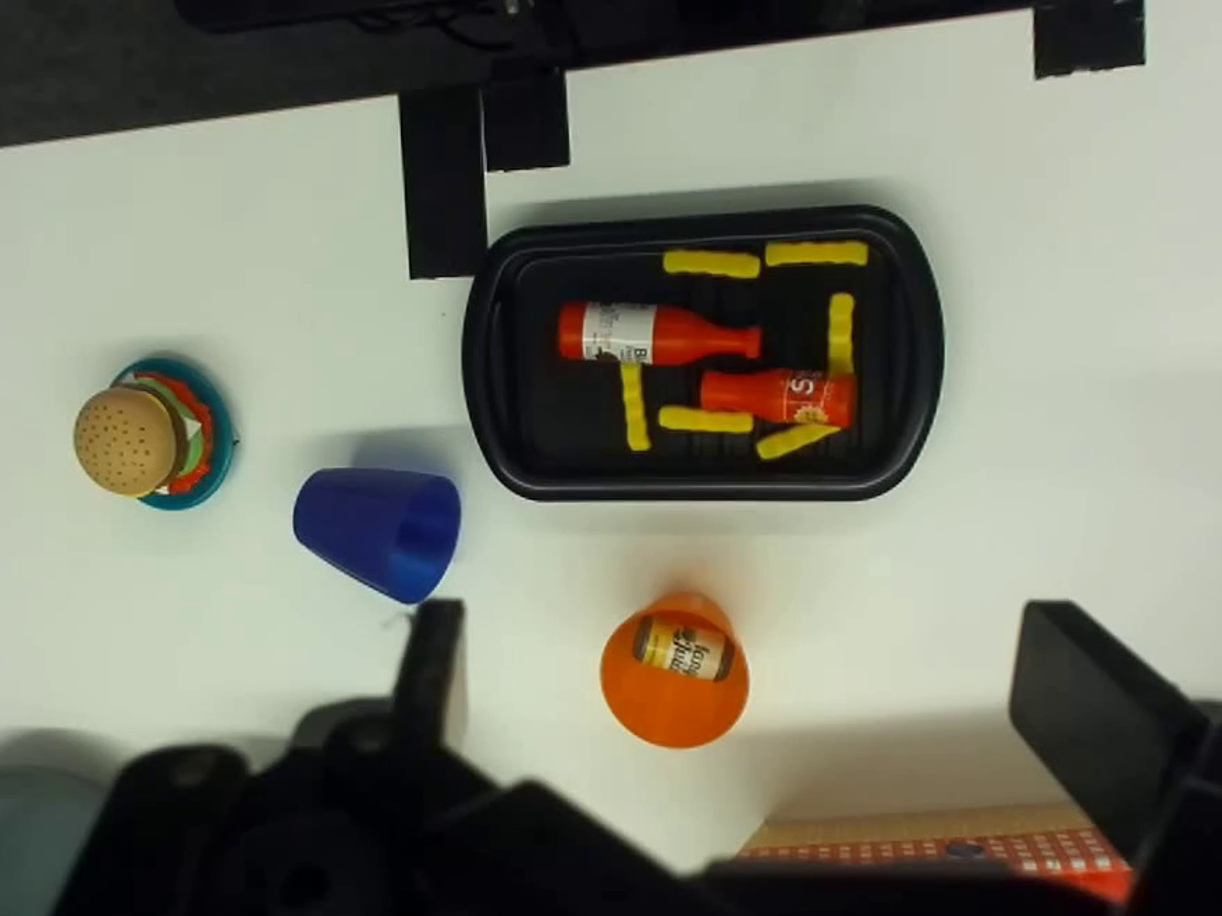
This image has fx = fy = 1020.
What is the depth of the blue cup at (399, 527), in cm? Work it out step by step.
Physical size ~ 9.9 cm
Edges: (306, 482), (452, 554)
Size in pixels = sqrt((452 - 306)**2 + (554 - 482)**2) = 163 px
Depth = focal length * physical size / size in pixels = 1020 * 9.9 / 163 = 62.0 cm
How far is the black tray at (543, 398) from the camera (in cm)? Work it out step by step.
Physical size ~ 25.8 cm
Edges: (462, 353), (942, 353)
Size in pixels = 942 - 462 = 480 px
Depth = focal length * physical size / size in pixels = 1020 * 25.8 / 480 = 54.8 cm
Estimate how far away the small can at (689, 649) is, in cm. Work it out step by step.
Physical size ~ 5.3 cm
Edges: (635, 637), (731, 659)
Size in pixels = sqrt((731 - 635)**2 + (659 - 637)**2) = 98 px
Depth = focal length * physical size / size in pixels = 1020 * 5.3 / 98 = 55.2 cm
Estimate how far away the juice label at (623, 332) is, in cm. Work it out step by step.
Physical size ~ 4.0 cm
Edges: (581, 328), (653, 335)
Size in pixels = sqrt((653 - 581)**2 + (335 - 328)**2) = 72 px
Depth = focal length * physical size / size in pixels = 1020 * 4.0 / 72 = 56.7 cm
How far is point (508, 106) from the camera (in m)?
0.580
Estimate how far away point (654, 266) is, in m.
0.571
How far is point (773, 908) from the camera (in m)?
0.090
